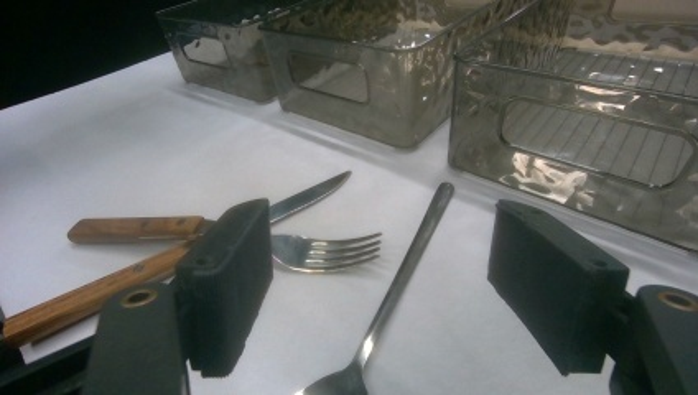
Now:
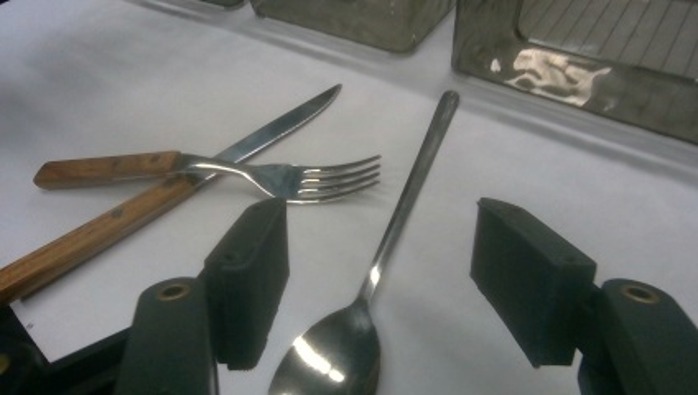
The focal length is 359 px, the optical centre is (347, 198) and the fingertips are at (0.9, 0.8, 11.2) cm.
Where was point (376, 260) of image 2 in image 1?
[372, 329]
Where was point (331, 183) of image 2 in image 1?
[335, 255]
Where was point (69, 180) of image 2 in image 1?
[100, 235]
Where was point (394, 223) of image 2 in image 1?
[390, 294]
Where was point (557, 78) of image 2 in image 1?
[538, 177]
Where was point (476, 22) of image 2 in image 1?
[468, 128]
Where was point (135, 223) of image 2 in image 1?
[155, 277]
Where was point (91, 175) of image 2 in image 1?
[120, 232]
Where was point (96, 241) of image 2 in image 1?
[115, 291]
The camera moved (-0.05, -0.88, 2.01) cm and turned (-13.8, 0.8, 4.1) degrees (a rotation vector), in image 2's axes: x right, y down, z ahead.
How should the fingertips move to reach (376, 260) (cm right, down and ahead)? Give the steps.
Match in image 1: (372, 329)
Lens distortion: small
Without the rotation = (372, 329) rotated by (13.8, -0.8, -4.1) degrees = (372, 235)
Parallax in y = 235 - 260 = -25 px
Pixels from centre = 235 - 198 = 37 px
Depth = (focal length * move down - pixels from centre * move ahead) / parallax = (359 * (-0.88) - 37 * 2.01) / (-25) = (-315.92 - 74.37) / (-25) = -390.29 / (-25) = 15.6 cm
Right of the camera = (x - centre x) * depth / focal length = (376 - 347) * 15.6 / 359 = 1.3 cm
Down from the camera = (y - centre y) * depth / focal length = (260 - 198) * 15.6 / 359 = 2.7 cm
From the fingertips = (right, down, depth) - fingertips = (1.3, 2.7, 15.6) - (0.9, 0.8, 11.2) = (0.4, 1.9, 4.4) cm
Between the fingers? no
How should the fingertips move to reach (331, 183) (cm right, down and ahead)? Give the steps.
Match in image 1: (335, 255)
Lens distortion: small
Without the rotation = (335, 255) rotated by (13.8, -0.8, -4.1) degrees = (331, 169)
Parallax in y = 169 - 183 = -14 px
Pixels from centre = 169 - 198 = -29 px
Depth = (focal length * move down - pixels from centre * move ahead) / parallax = (359 * (-0.88) - (-29) * 2.01) / (-14) = (-315.92 - (-58.29)) / (-14) = -257.63 / (-14) = 18.4 cm
Right of the camera = (x - centre x) * depth / focal length = (331 - 347) * 18.4 / 359 = -0.8 cm
Down from the camera = (y - centre y) * depth / focal length = (183 - 198) * 18.4 / 359 = -0.8 cm
From the fingertips = (right, down, depth) - fingertips = (-0.8, -0.8, 18.4) - (0.9, 0.8, 11.2) = (-1.7, -1.6, 7.2) cm
Between the fingers? no
